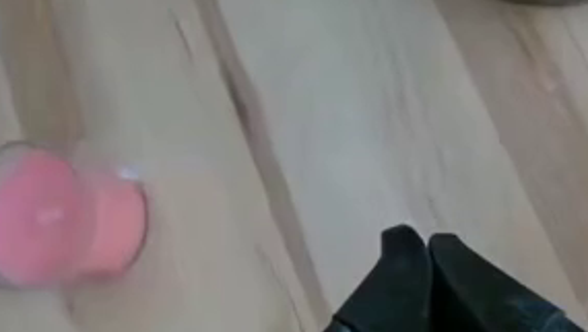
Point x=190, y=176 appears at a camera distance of 26.7 cm.
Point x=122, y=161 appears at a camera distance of 27.7 cm.
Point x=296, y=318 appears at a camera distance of 24.5 cm.
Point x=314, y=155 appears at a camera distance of 25.2 cm.
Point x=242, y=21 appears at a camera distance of 26.9 cm.
